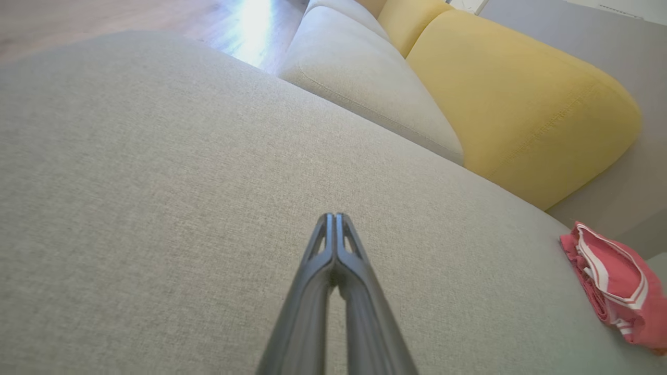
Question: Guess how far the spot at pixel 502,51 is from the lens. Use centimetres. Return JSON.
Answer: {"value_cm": 81.9}

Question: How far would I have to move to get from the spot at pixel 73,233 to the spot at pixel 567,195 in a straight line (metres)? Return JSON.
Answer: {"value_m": 1.069}

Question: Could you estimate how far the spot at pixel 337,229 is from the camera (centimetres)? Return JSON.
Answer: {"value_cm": 9.1}

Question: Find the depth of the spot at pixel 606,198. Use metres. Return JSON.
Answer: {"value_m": 0.683}

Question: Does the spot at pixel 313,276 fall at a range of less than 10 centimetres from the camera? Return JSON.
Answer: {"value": true}

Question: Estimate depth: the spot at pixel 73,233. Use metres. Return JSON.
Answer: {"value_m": 0.144}

